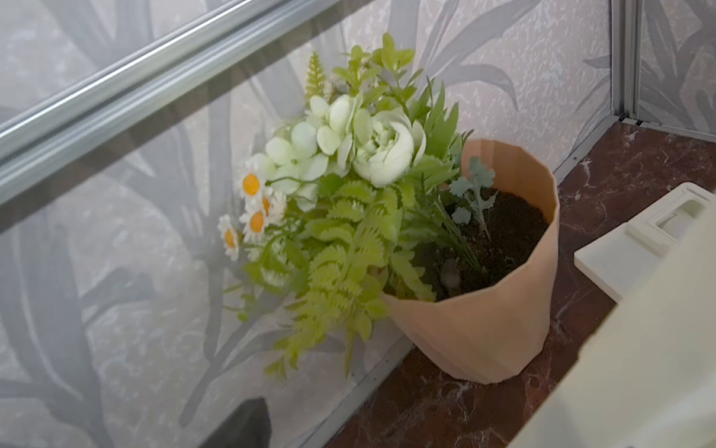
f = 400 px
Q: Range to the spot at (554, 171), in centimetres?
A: Maybe 62.8 centimetres.
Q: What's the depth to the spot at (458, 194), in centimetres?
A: Approximately 39.0 centimetres.
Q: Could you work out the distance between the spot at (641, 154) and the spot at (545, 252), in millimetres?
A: Looks like 383 millimetres.
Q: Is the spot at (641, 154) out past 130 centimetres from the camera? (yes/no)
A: No.
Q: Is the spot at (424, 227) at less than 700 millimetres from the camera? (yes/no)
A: Yes.
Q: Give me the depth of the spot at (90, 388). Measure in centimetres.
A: The spot at (90, 388) sits about 35.7 centimetres away.
